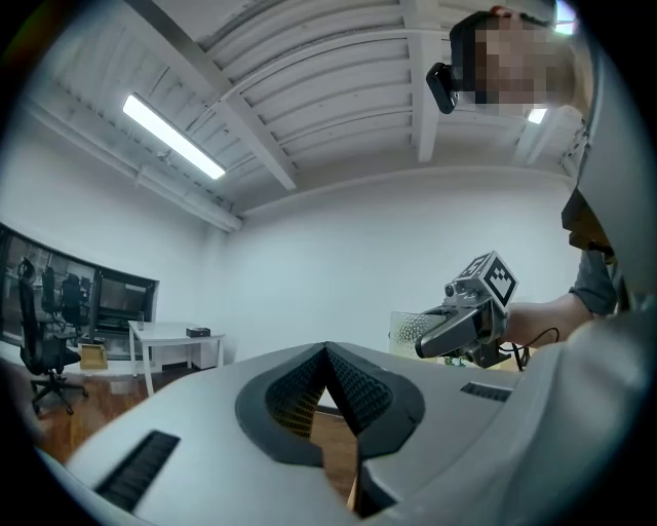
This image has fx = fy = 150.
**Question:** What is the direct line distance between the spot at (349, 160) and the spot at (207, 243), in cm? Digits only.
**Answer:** 233.4

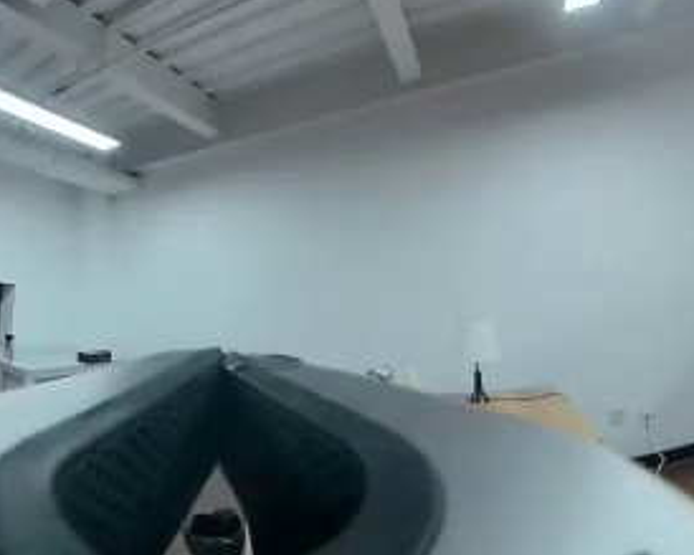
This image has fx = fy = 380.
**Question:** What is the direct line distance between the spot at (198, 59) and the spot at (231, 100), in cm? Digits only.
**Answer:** 54.7

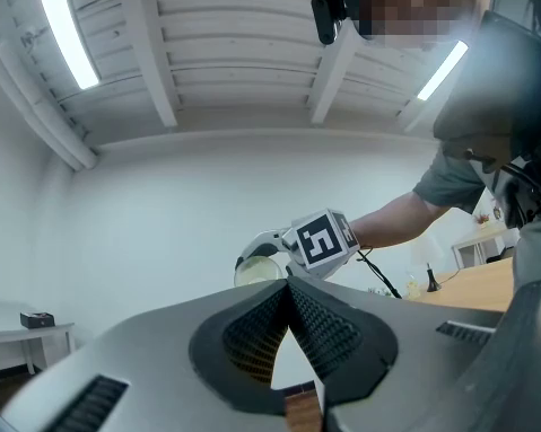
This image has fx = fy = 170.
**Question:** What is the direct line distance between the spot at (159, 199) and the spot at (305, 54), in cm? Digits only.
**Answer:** 181.4

